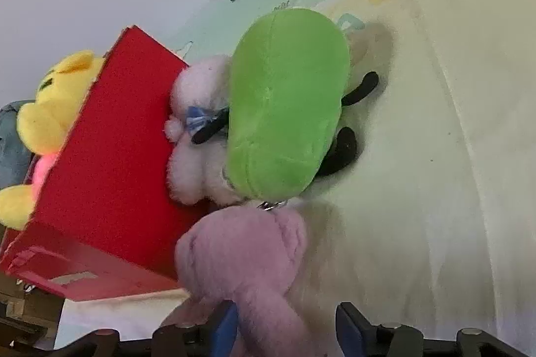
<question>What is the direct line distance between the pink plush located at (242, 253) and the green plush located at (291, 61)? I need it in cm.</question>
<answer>11.4cm</answer>
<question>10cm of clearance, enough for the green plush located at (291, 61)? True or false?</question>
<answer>True</answer>
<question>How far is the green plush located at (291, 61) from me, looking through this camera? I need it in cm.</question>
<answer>19.5cm</answer>
